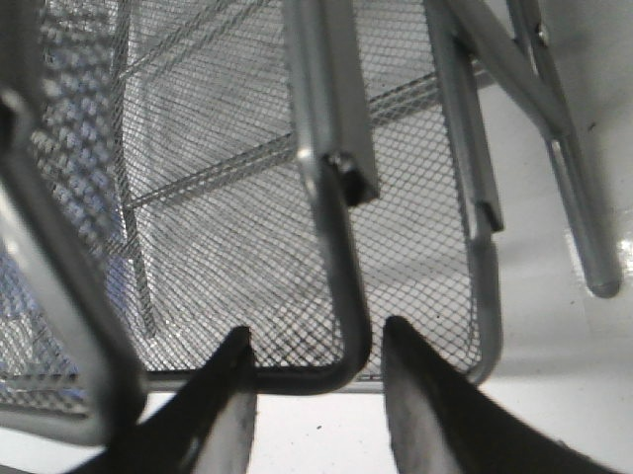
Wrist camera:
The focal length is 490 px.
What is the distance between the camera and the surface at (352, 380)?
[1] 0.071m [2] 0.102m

2

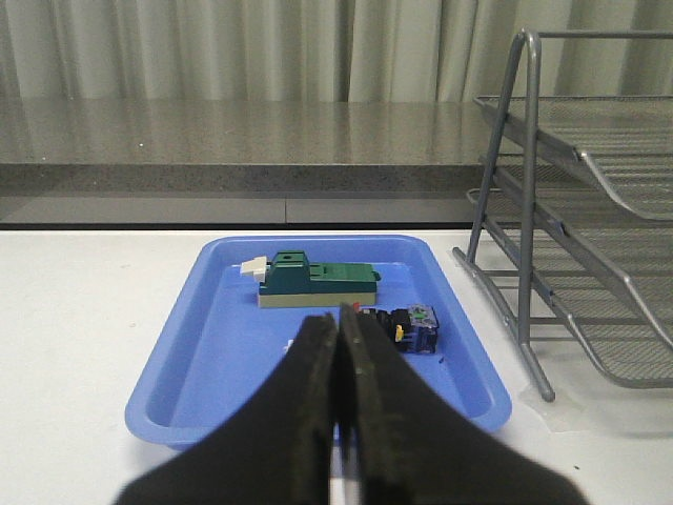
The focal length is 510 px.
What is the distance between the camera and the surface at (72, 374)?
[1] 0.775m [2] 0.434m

2

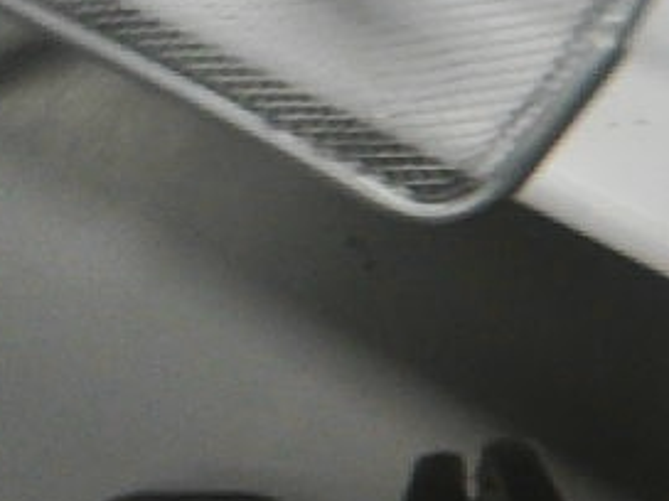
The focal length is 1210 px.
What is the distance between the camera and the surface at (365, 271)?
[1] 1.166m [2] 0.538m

1

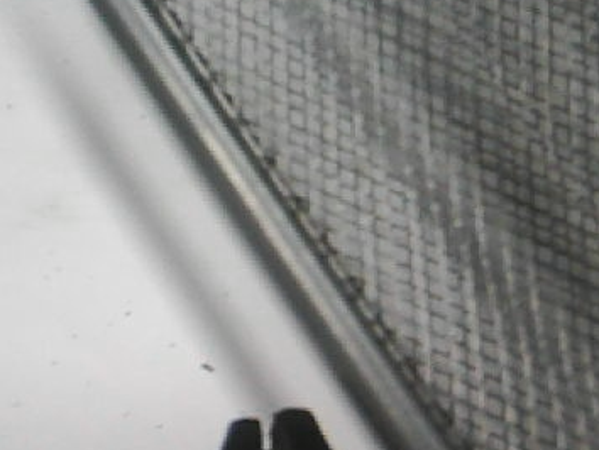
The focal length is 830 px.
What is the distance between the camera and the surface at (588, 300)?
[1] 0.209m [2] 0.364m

1

